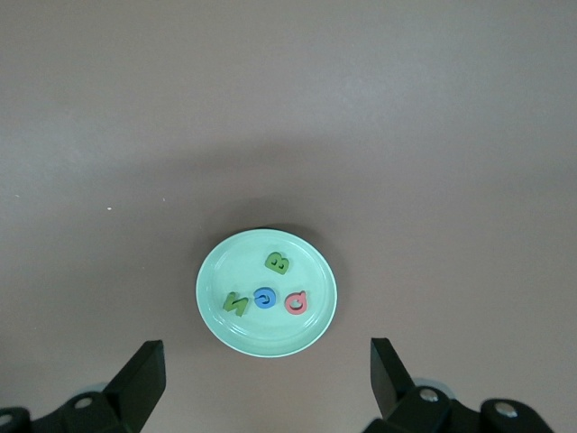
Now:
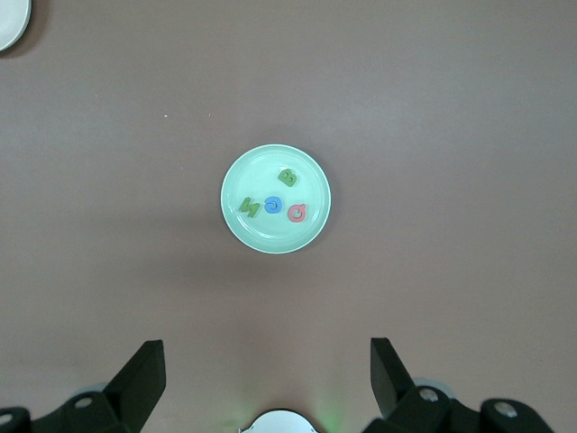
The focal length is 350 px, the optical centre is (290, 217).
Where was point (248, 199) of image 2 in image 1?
[232, 295]
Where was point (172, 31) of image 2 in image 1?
[92, 100]
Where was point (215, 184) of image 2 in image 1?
[189, 281]
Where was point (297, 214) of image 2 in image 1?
[297, 304]
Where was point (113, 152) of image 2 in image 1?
[56, 261]
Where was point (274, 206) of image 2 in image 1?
[266, 299]
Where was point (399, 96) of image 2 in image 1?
[408, 139]
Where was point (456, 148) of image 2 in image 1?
[493, 194]
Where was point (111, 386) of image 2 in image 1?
on the gripper
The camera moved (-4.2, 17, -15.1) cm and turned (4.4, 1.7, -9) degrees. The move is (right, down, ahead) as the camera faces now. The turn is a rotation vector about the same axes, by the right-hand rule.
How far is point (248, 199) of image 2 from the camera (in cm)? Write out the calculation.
In image 1: (232, 295)
Lens distortion: small
Corrected for the turn = (232, 295) rotated by (-4.4, -1.7, 9) degrees = (206, 313)
Disparity in y = 313 − 199 = 114 px
Pixels from centre = 313 − 217 = 96 px
Depth = (focal length × move down − pixels from centre × move ahead) / disparity = (350 × 17 − 96 × (-15.1)) / 114 = (5950 − (-1449.6)) / 114 = 7399.6 / 114 = 64.9 cm
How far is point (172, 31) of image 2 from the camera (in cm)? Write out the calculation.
In image 1: (92, 100)
Lens distortion: small
Corrected for the turn = (92, 100) rotated by (-4.4, -1.7, 9) degrees = (102, 98)
Disparity in x = 102 − 172 = -70 px
Pixels from centre = 102 − 290 = -188 px
Depth = (focal length × move right − pixels from centre × move ahead) / disparity = (350 × (-4.2) − (-188) × (-15.1)) / (-70) = (-1470 − 2838.8) / (-70) = -4308.8 / (-70) = 61.6 cm
